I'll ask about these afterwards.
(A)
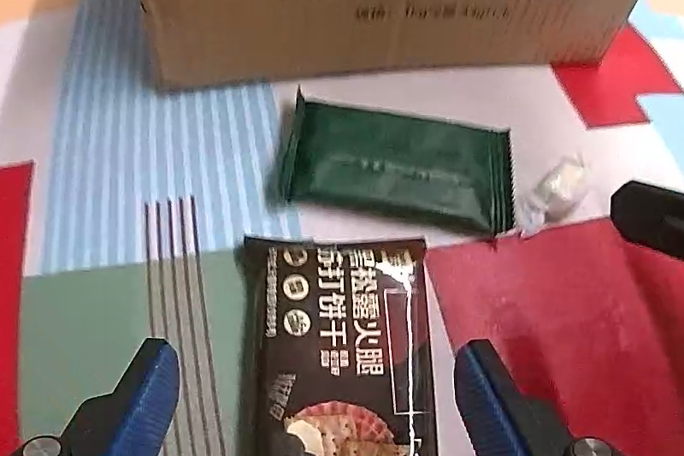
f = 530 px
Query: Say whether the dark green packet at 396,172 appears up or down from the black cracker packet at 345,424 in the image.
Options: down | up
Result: up
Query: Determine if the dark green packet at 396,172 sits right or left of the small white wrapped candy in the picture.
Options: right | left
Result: left
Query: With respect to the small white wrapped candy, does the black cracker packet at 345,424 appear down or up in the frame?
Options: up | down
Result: down
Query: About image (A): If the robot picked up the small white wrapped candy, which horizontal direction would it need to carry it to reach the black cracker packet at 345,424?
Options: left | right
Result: left
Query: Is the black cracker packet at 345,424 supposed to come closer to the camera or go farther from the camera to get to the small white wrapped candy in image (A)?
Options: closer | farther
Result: farther
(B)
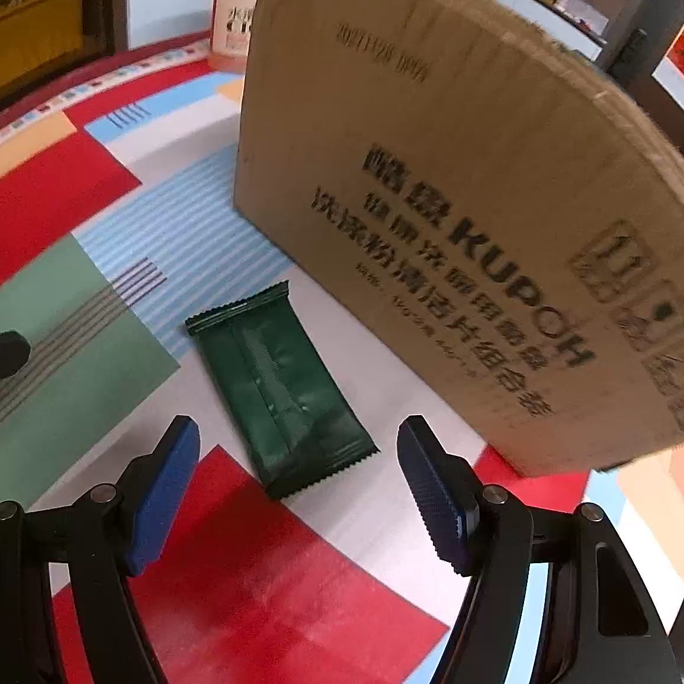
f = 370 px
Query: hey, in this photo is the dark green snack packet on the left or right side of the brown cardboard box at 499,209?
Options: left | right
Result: left
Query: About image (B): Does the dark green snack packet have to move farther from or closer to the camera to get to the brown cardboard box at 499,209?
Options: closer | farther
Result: closer
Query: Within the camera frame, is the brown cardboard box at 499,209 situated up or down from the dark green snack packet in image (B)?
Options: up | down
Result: up
